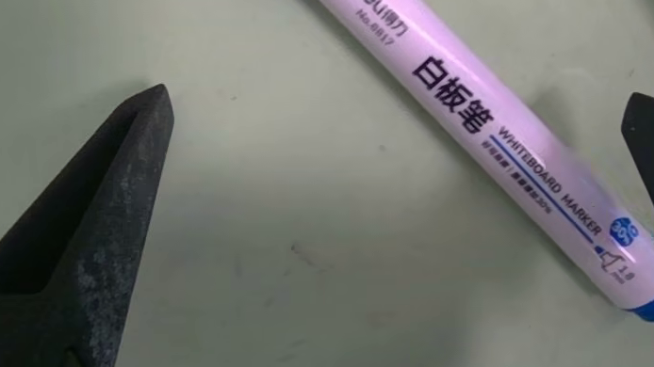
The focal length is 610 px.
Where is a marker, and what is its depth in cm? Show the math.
Location: (548, 182)
Opposite edges: (411, 92), (462, 42)
Span in the image = √((462 − 411)² + (92 − 42)²) = 71 px
Real span ≈ 1.5 cm
Distance = focal length × real span ÷ span in the image = 610 × 1.5 ÷ 71 = 12.9 cm
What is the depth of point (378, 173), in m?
0.140
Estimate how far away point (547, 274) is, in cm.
14.4
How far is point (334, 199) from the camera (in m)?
0.139
